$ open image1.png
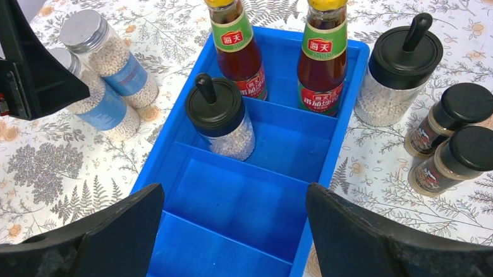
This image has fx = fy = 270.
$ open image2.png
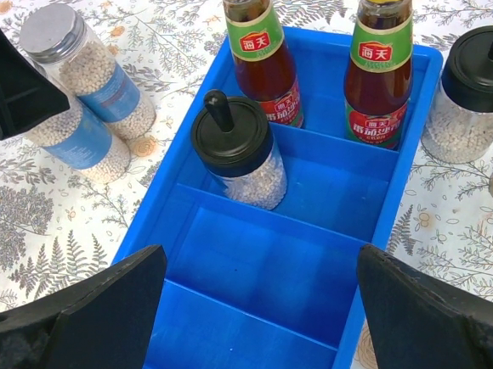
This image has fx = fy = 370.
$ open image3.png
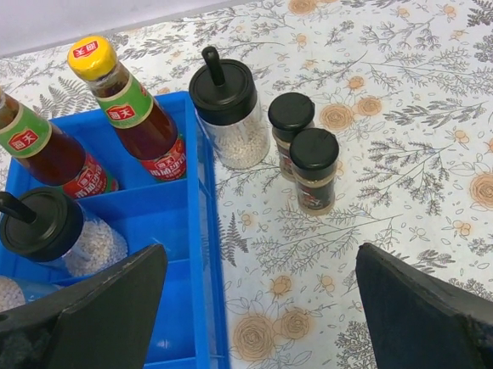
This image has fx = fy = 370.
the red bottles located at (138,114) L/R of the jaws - Left.
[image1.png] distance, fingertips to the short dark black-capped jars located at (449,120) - 22.8 centimetres.
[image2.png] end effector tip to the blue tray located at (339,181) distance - 23.5 centimetres.
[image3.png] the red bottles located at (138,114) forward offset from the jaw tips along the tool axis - 16.9 centimetres.
